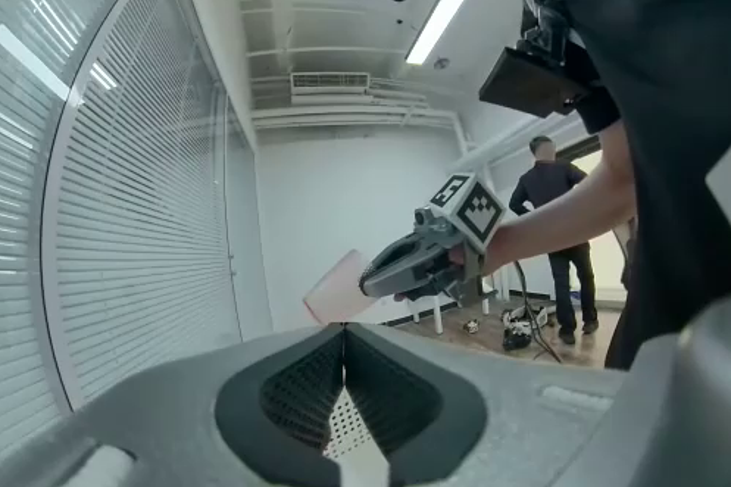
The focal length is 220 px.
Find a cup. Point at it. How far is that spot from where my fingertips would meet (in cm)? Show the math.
Where the fingertips would meet: pixel (364, 319), depth ≈ 11.0 cm
Cup: pixel (334, 286), depth ≈ 27.7 cm
Forward = object depth − fingertip depth = 27.7 − 11.0 = 16.7 cm
Right of the fingertips ≈ -2.6 cm
Down from the fingertips ≈ 3.5 cm
Straight-line distance = √(forward² + right² + down²) = √(16.7² + (-2.6)² + 3.5²) = 17.3 cm
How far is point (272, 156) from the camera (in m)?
2.80
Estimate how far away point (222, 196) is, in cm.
131.2
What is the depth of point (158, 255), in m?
0.59
